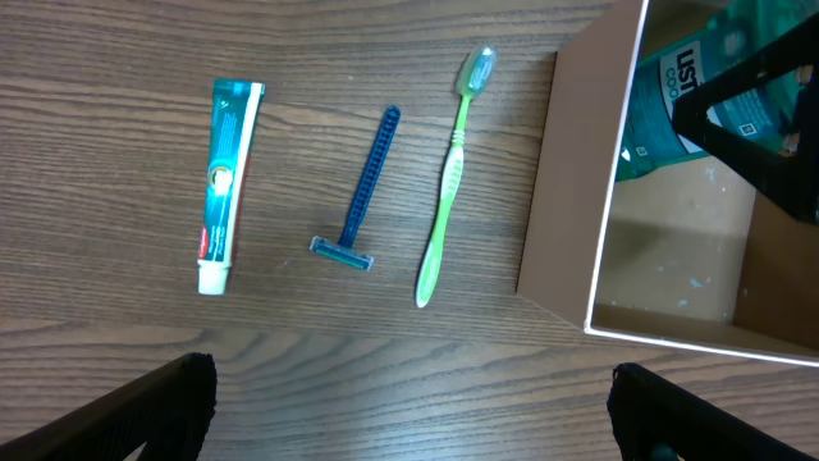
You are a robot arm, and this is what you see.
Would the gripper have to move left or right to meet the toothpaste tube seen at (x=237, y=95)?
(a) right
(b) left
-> (b) left
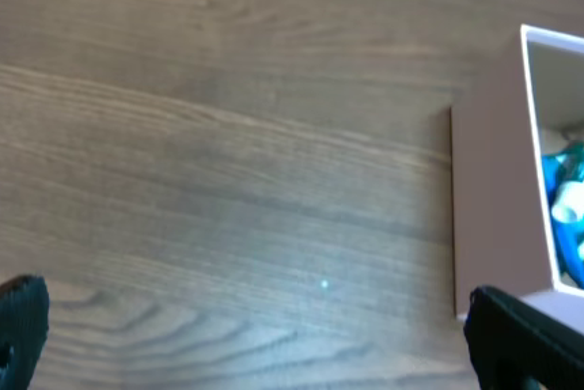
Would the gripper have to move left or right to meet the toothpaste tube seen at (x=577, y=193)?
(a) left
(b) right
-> (b) right
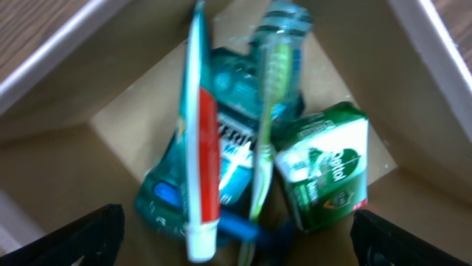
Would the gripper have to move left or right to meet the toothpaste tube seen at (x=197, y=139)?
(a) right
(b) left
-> (b) left
